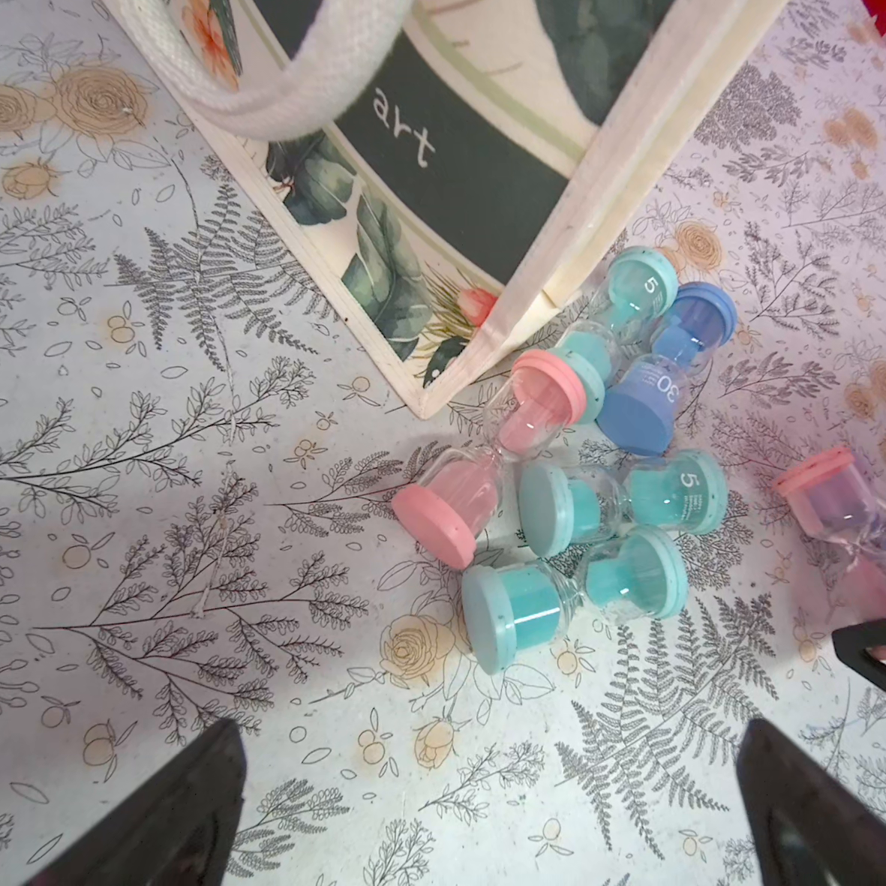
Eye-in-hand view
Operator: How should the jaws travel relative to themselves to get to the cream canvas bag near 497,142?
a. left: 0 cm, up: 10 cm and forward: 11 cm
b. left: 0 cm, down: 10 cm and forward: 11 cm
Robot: a.
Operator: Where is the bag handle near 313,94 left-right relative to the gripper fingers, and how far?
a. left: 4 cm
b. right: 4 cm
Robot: a.
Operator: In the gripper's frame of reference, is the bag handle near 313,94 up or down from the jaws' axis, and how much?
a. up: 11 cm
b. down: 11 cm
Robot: a.
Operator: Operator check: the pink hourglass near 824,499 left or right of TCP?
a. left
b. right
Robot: b.
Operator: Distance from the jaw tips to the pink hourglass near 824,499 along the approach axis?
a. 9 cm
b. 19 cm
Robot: b.
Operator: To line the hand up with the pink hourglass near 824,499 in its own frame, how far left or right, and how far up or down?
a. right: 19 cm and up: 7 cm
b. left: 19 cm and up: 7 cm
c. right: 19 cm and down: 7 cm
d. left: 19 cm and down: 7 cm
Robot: c.
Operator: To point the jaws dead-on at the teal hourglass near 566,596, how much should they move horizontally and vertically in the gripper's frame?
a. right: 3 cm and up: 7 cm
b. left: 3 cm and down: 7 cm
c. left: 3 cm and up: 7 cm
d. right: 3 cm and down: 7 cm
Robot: d.
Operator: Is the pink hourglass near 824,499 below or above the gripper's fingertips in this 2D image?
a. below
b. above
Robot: b.
